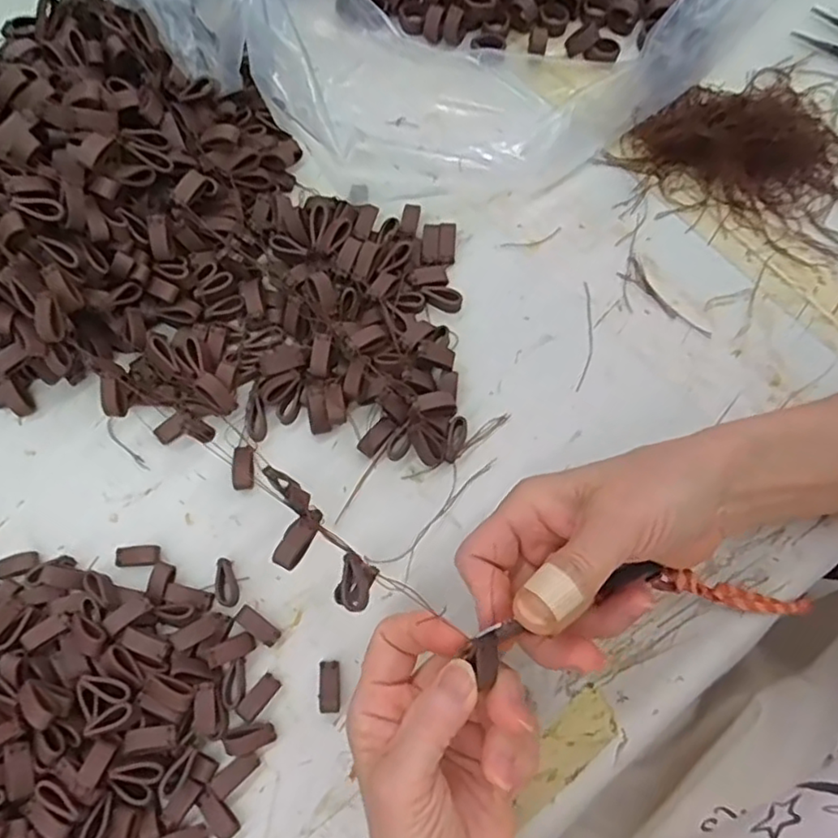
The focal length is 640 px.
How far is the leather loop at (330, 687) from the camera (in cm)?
30.4
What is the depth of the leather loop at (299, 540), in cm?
27.6
